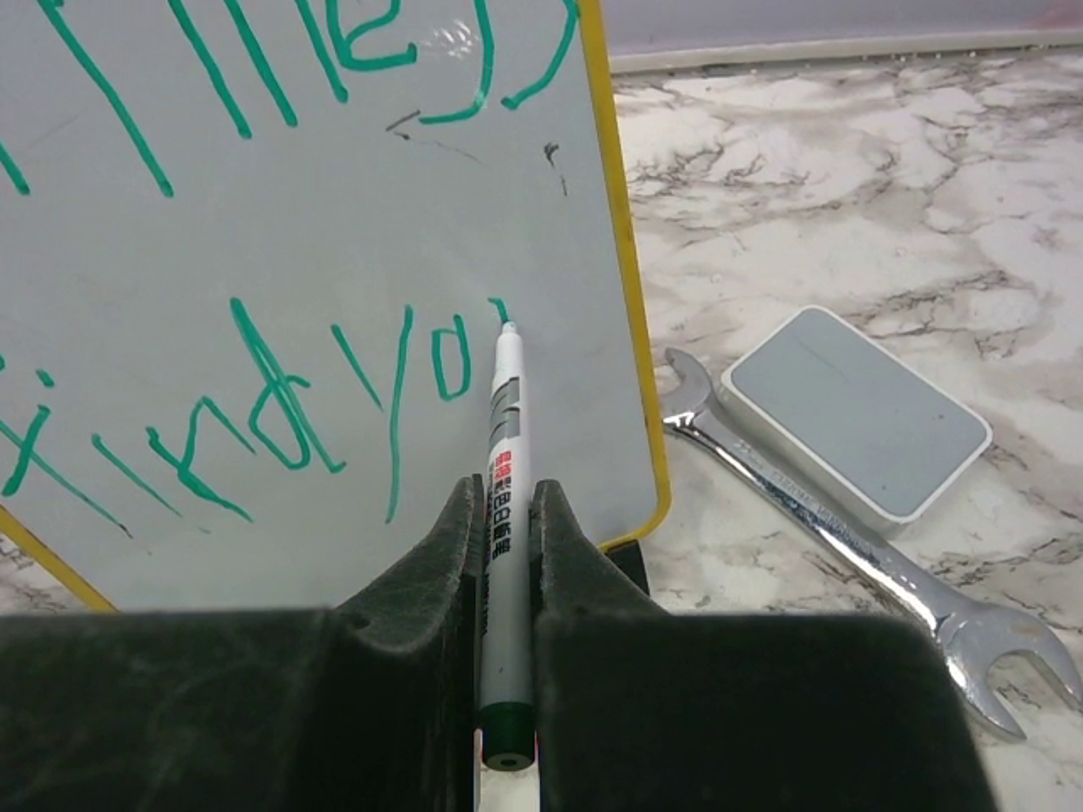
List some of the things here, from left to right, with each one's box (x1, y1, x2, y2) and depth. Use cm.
whiteboard with yellow edge: [0, 0, 668, 611]; 17.6 cm
silver wrench: [662, 348, 1083, 739]; 26.0 cm
white rectangular box: [721, 306, 992, 536]; 29.4 cm

